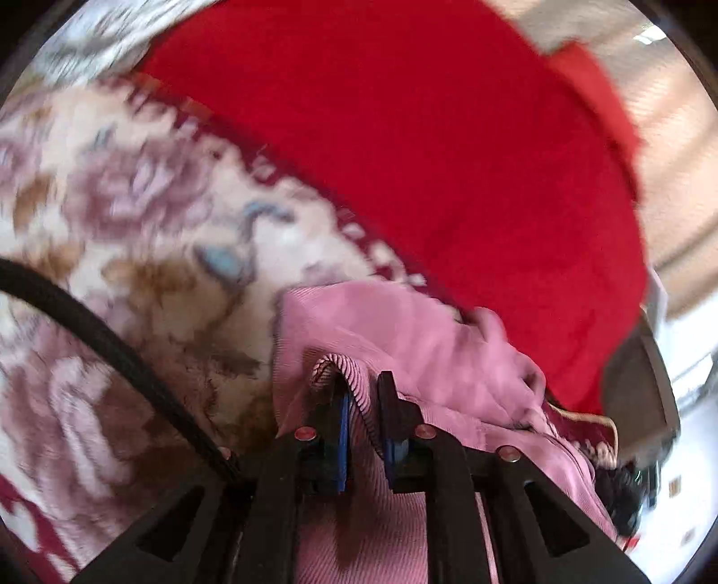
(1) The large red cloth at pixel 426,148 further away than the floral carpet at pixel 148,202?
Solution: yes
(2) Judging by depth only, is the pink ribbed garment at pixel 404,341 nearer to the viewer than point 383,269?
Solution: yes
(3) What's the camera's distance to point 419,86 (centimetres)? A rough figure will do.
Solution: 26 cm
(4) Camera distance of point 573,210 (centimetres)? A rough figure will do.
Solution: 36 cm
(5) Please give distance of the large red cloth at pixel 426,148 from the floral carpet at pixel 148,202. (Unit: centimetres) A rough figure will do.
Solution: 31 cm
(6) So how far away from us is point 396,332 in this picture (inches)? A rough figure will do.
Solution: 7 in
